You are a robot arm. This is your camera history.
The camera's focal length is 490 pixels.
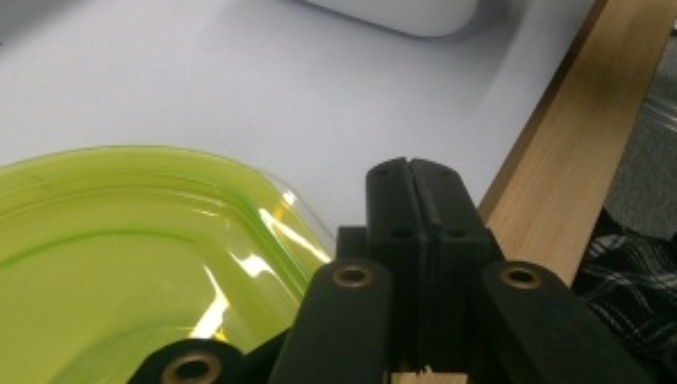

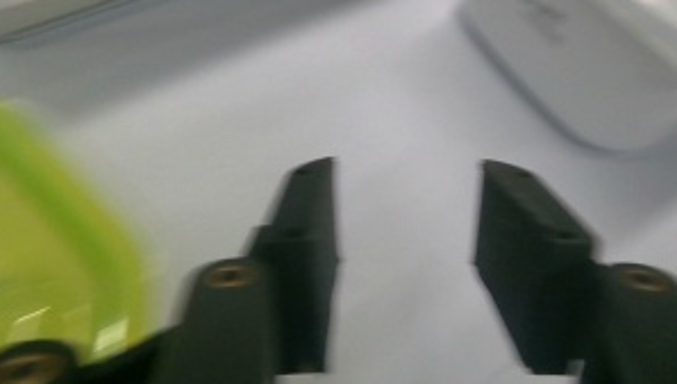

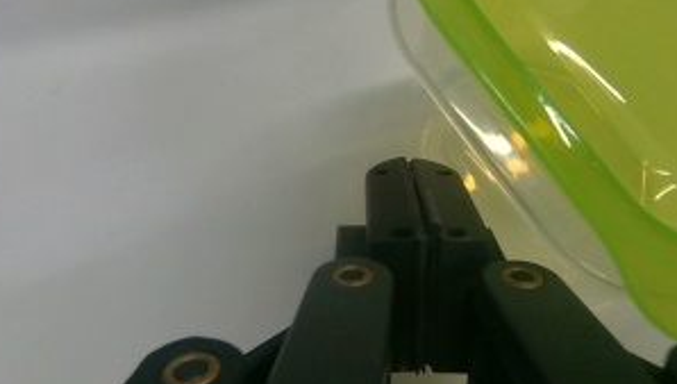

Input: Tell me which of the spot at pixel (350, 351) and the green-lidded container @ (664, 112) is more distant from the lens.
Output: the green-lidded container @ (664, 112)
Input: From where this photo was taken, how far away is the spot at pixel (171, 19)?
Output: approximately 13.1 cm
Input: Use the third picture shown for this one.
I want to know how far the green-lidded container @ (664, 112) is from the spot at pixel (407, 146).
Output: approximately 9.3 cm
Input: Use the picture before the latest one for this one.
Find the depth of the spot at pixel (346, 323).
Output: approximately 14.5 cm
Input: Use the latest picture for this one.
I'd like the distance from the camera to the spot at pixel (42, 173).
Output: approximately 10.9 cm
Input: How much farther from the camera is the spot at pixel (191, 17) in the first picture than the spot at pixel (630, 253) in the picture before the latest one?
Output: 6.8 cm
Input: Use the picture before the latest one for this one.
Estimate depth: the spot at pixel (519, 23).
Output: approximately 18.3 cm
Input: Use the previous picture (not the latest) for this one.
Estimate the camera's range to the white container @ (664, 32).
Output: approximately 13.3 cm
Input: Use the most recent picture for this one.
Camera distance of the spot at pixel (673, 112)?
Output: approximately 15.0 cm
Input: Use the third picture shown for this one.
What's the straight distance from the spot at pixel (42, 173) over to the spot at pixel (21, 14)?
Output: approximately 4.4 cm
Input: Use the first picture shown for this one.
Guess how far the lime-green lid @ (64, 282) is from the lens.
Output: approximately 15.2 cm
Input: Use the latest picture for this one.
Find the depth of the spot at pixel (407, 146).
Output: approximately 11.8 cm
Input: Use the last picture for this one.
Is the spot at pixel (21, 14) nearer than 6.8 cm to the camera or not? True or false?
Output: false
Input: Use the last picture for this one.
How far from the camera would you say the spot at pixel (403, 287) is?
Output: approximately 8.0 cm
